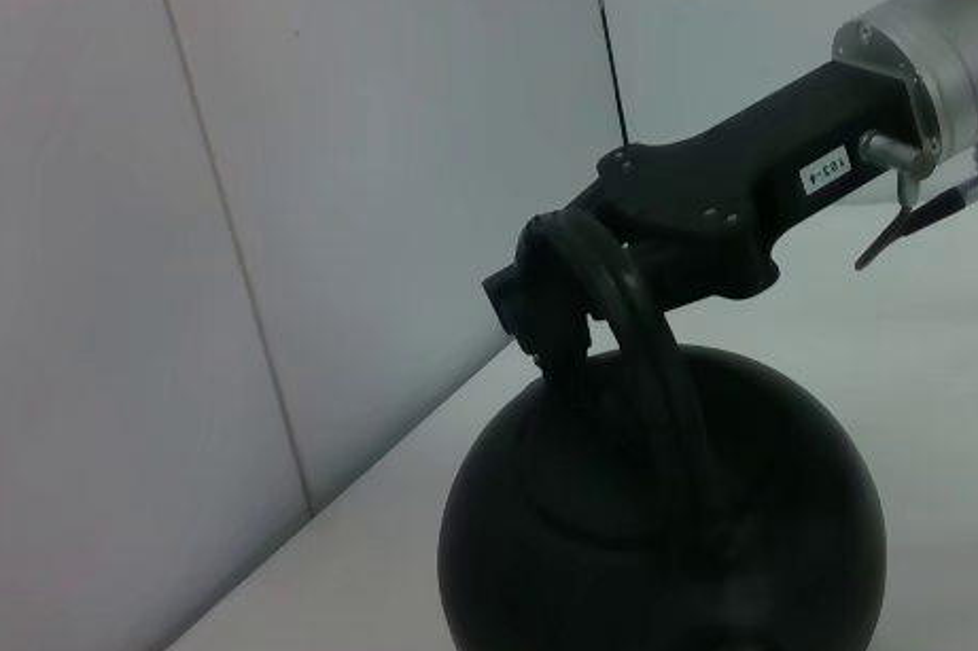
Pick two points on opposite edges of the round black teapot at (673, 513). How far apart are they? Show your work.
Physical size ≈ 12.6 cm
Endpoints: (469, 456), (884, 572)
Apparent size = √((884 − 469)² + (572 − 456)²) = 431 px
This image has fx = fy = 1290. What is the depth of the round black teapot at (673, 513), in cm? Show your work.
Distance from the camera = focal length × physical size / apparent size = 1290 × 12.6 / 431 = 37.7 cm
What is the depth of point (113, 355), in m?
0.51
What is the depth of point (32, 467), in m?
0.48
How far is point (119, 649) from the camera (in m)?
0.52
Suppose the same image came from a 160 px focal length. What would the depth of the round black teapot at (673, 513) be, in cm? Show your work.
Distance from the camera = focal length × physical size / apparent size = 160 × 12.6 / 431 = 4.7 cm
